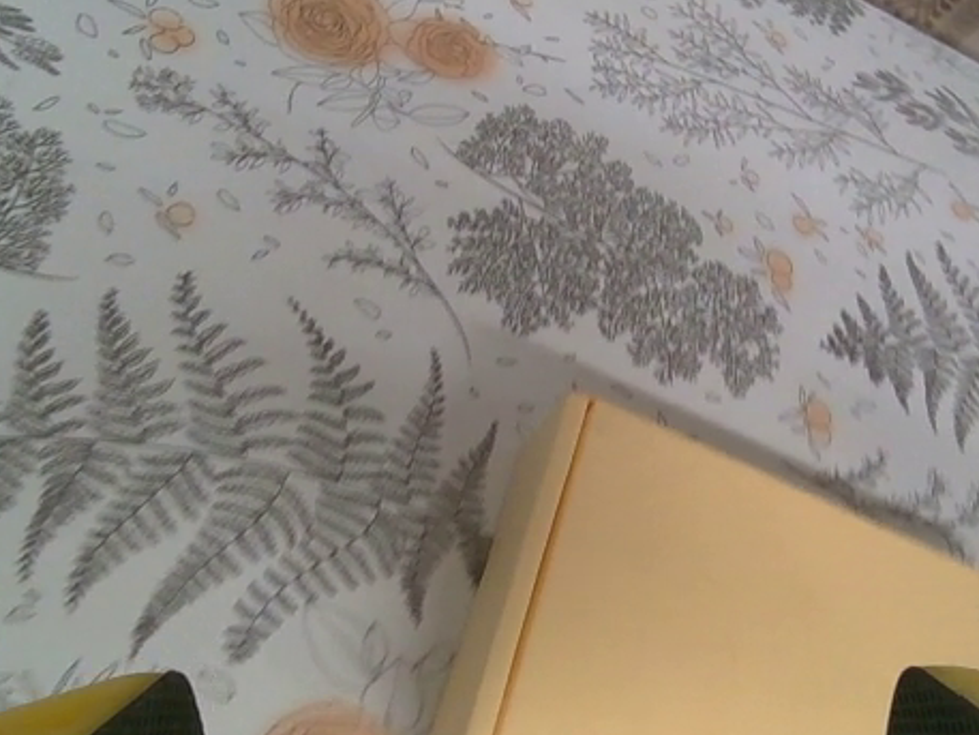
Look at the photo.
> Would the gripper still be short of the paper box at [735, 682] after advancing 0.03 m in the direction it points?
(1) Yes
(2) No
(1)
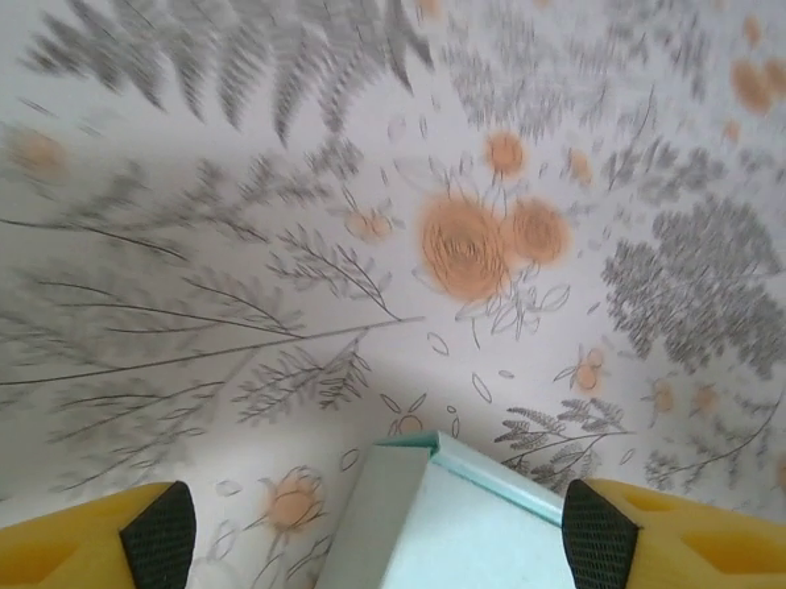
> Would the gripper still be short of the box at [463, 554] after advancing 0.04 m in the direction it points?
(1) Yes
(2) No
(2)
